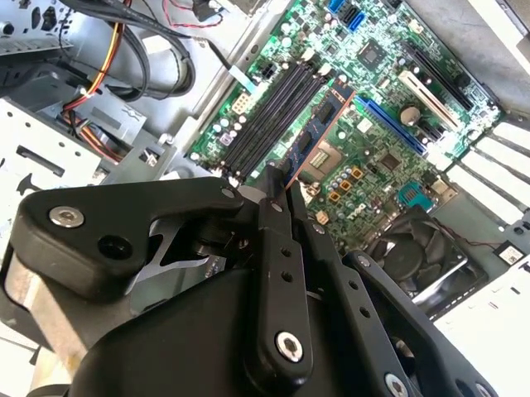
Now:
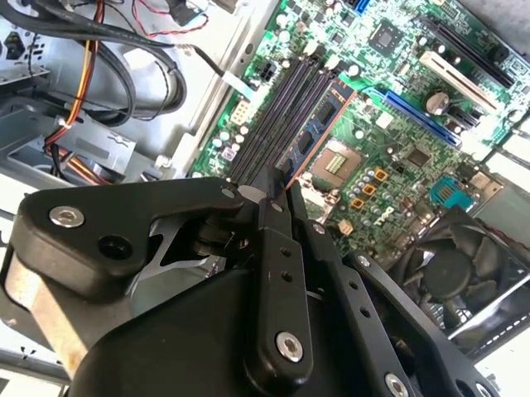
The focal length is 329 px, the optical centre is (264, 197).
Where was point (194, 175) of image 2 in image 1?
[192, 156]
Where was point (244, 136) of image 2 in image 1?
[242, 124]
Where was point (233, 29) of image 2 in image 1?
[242, 30]
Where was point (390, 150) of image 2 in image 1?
[367, 153]
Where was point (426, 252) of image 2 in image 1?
[389, 243]
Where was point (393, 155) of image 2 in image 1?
[369, 157]
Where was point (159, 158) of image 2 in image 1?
[163, 136]
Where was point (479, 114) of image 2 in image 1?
[444, 130]
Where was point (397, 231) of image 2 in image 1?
[366, 227]
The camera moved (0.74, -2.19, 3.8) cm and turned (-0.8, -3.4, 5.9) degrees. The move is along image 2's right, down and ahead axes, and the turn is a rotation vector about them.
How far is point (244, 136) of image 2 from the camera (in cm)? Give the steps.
In image 1: (242, 124)
Lens distortion: small
Corrected for the turn = (242, 124) rotated by (0.8, 3.4, -5.9) degrees = (254, 121)
Parallax in y = 121 - 136 = -15 px
Pixels from centre = 121 - 197 = -76 px
Depth = (focal length · move down - pixels from centre · move ahead) / parallax = (329 · (-2.19) - (-76) · 3.8) / (-15) = (-720.51 - (-288.8)) / (-15) = -431.71 / (-15) = 28.8 cm
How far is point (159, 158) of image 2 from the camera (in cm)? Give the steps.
In image 1: (163, 136)
Lens distortion: small
Corrected for the turn = (163, 136) rotated by (0.8, 3.4, -5.9) degrees = (178, 142)
Parallax in x = 178 - 159 = 19 px
Pixels from centre = 178 - 264 = -86 px
Depth = (focal length · move right - pixels from centre · move ahead) / parallax = (329 · 0.74 - (-86) · 3.8) / 19 = (243.46 - (-326.8)) / 19 = 570.26 / 19 = 30.0 cm
